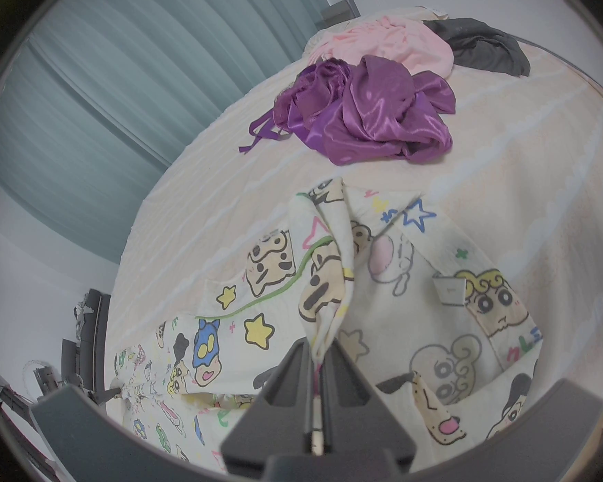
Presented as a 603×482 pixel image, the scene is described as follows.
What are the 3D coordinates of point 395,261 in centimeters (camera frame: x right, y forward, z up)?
(6.2, 10.8, -1.4)

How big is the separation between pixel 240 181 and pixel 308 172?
4.80 inches

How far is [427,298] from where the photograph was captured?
0.087 metres

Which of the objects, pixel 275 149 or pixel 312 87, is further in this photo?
pixel 275 149

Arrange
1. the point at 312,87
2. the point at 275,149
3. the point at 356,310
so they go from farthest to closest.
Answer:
the point at 275,149 > the point at 312,87 > the point at 356,310

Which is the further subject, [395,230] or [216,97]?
[216,97]

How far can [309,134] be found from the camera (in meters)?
0.178

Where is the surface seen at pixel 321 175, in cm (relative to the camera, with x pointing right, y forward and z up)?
(2.0, 17.6, 6.7)

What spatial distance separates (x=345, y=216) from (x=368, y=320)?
67 millimetres

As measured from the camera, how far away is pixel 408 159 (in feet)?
0.439

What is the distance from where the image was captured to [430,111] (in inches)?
4.70

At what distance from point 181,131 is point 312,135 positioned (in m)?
1.456

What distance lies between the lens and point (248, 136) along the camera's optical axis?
1.151 feet

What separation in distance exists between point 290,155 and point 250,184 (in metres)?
0.066

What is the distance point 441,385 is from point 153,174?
73.11 inches

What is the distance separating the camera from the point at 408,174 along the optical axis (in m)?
0.130

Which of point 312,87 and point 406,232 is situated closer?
point 406,232

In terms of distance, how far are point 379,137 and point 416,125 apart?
3.3 cm

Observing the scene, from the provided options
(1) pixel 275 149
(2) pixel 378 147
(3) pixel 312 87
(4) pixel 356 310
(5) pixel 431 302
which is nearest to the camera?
(5) pixel 431 302

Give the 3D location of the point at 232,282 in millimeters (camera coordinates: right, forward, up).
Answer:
(-66, 161, -39)

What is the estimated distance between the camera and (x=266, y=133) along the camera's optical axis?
29.0 cm

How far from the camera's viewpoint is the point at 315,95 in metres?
0.169

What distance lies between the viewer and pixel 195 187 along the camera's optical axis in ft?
1.247
